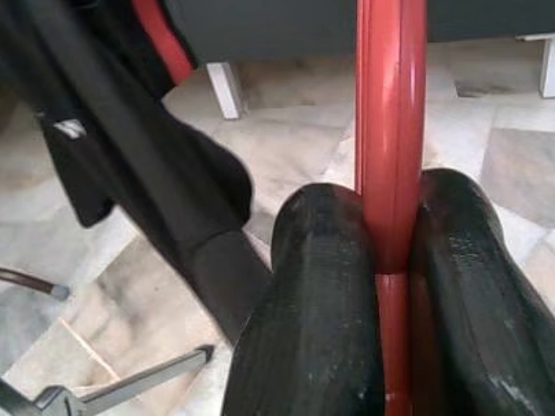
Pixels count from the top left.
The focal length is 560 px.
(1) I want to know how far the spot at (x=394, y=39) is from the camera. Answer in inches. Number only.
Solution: 3.1
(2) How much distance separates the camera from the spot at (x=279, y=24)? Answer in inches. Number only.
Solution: 39.2
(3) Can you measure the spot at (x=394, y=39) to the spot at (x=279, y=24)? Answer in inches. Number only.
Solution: 38.2
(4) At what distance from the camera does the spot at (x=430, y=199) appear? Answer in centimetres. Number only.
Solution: 8.3
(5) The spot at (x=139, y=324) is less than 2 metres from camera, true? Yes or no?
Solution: Yes.
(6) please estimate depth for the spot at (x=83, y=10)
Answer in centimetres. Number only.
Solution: 19.3
